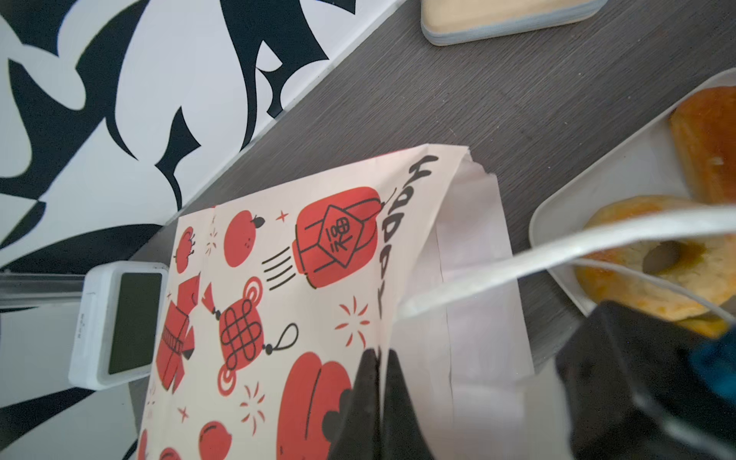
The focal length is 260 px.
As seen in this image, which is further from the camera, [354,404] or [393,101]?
[393,101]

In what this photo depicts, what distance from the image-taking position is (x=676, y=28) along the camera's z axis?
23.3cm

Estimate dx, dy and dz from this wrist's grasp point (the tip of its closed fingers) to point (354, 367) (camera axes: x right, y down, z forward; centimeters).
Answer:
(-1.0, 1.7, 3.2)

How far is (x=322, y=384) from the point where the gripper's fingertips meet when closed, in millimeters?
55

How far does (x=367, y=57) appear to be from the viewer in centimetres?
34.2

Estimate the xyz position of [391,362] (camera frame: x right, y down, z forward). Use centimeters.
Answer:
(0.5, 4.4, 8.4)

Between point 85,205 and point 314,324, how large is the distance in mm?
421

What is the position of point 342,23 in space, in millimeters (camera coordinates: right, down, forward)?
(-47, -253, 353)

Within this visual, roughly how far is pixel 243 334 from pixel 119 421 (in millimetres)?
428

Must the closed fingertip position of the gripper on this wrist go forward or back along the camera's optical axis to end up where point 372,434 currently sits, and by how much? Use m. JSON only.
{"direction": "back", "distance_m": 0.032}

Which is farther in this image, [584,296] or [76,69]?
[76,69]

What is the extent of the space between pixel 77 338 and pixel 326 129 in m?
0.37

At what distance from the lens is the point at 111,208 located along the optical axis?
372 millimetres

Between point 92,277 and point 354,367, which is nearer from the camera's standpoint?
point 354,367

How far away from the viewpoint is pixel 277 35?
32.2 centimetres

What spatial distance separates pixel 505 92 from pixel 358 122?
6.65 inches

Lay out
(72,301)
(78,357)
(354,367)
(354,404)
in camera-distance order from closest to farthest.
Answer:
1. (354,404)
2. (354,367)
3. (78,357)
4. (72,301)

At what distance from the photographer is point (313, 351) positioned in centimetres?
14.1

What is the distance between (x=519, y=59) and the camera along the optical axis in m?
0.27

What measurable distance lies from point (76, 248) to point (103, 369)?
0.694ft

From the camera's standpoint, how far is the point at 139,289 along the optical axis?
332 mm

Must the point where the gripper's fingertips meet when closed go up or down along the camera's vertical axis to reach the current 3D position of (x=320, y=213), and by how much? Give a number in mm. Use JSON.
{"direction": "up", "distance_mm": 55}

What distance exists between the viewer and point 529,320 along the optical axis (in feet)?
0.74

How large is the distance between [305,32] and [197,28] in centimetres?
12.3

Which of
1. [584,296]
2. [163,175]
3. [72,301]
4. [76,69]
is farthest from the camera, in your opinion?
[72,301]

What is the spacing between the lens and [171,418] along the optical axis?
18.6 centimetres

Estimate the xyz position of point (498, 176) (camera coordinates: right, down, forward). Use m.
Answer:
(0.122, -0.041, 0.259)
